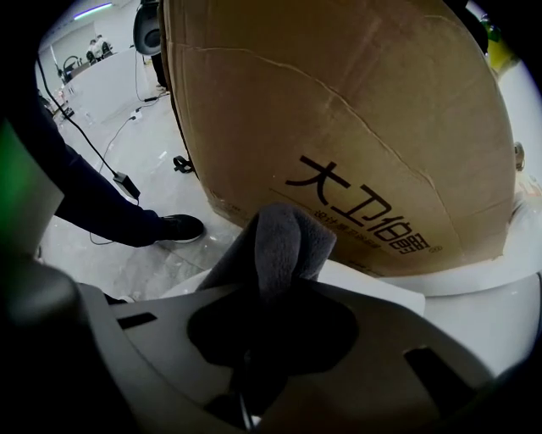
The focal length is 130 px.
### Please estimate how far the big cardboard box at pixel (339, 128) lies from the spot at pixel (354, 108). Use cm.
2.5

### Work out how far the spot at pixel (347, 193) is from the spot at pixel (201, 210). Use cm.
50.8

### How far does the big cardboard box at pixel (339, 128) lie from the point of view of this shot (cm)?
10.4

### Looking at this photo, is the spot at pixel (201, 210) farther from the camera than the spot at pixel (347, 193)?
yes

### Work out how far the spot at pixel (388, 194) is from the camera's viewpoint. Use cm.
13.5

### How distant is the spot at pixel (293, 157) from the spot at pixel (185, 204) (cm)?
51.5

### How far away from the viewer does the spot at pixel (233, 167) sit (cm)?
20.5

### What's the distance from my viewpoint to the spot at pixel (185, 204) (cm)?
48.2

